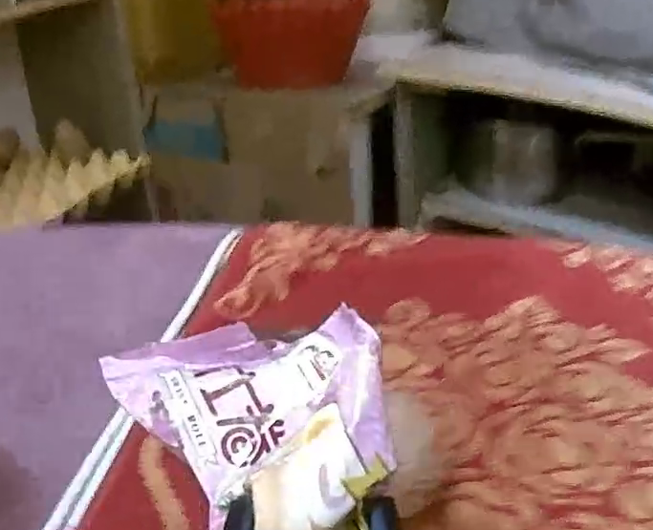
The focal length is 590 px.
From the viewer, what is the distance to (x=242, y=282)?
377mm

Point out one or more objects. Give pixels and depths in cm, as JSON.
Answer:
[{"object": "pink packet", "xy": [267, 423], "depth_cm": 14.0}]

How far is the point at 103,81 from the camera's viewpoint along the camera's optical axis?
79.6 cm

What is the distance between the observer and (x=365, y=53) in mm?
869

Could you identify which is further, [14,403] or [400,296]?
[400,296]

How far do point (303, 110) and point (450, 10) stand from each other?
374 mm

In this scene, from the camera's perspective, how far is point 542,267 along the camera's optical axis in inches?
14.86

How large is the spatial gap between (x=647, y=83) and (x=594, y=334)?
49.4cm

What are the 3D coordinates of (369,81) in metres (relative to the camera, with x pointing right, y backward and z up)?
(0.059, -0.774, 0.251)

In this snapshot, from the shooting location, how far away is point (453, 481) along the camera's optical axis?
235 millimetres

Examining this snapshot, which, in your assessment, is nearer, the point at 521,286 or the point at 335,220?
the point at 521,286

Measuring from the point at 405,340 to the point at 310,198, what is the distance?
418mm

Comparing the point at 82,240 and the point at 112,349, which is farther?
the point at 82,240

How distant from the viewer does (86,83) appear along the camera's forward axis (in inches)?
32.17

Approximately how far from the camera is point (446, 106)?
2.698 ft

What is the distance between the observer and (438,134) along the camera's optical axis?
0.822 metres

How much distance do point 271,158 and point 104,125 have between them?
0.296 m

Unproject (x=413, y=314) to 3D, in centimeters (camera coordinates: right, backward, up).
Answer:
(5.1, -34.4, -2.9)
